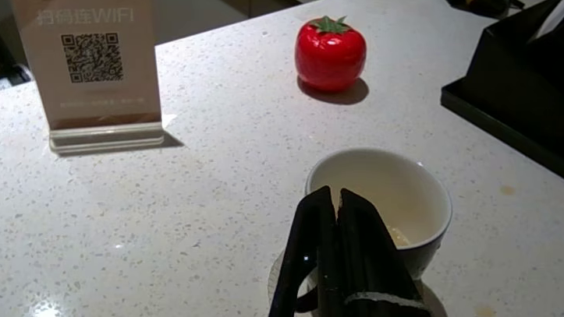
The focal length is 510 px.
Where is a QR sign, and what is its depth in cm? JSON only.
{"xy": [91, 50], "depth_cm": 41.9}
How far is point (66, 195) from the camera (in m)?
0.421
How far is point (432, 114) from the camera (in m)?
0.558
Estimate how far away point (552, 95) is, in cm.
48.1
